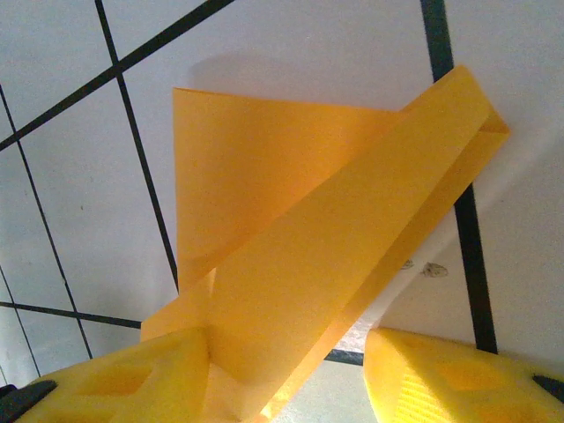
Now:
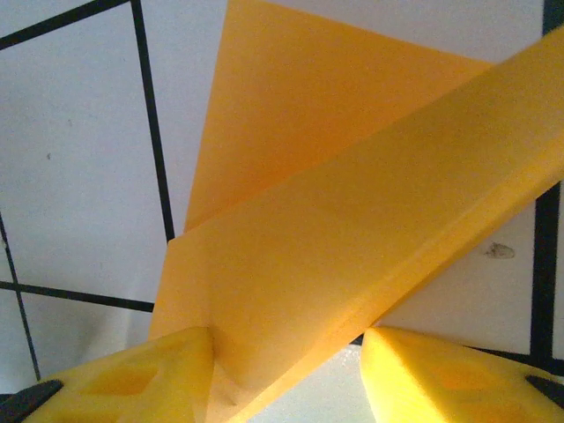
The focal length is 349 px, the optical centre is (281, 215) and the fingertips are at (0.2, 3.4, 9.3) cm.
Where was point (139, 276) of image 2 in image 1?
[159, 302]
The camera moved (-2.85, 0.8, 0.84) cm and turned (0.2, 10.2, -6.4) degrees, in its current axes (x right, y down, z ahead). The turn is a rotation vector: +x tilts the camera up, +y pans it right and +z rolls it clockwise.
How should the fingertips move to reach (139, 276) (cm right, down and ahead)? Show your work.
Same point in image 1: (159, 302)
Lens distortion: small
With the camera's turn undone = (159, 302) rotated by (-0.2, -10.2, 6.4) degrees = (74, 292)
Shift in x = 74 - 139 = -65 px
Pixels from centre = 74 - 281 = -207 px
Depth = (focal length · move right - pixels from centre · move ahead) / shift = (349 · (-2.85) - (-207) · 0.84) / (-65) = (-994.65 - (-173.88)) / (-65) = -820.77 / (-65) = 12.6 cm
Right of the camera = (x - centre x) · depth / focal length = (139 - 281) · 12.6 / 349 = -5.1 cm
Down from the camera = (y - centre y) · depth / focal length = (276 - 215) · 12.6 / 349 = 2.2 cm
From the fingertips = (right, down, depth) - fingertips = (-5.1, 2.2, 12.6) - (0.2, 3.4, 9.3) = (-5.3, -1.2, 3.3) cm
Between the fingers? no
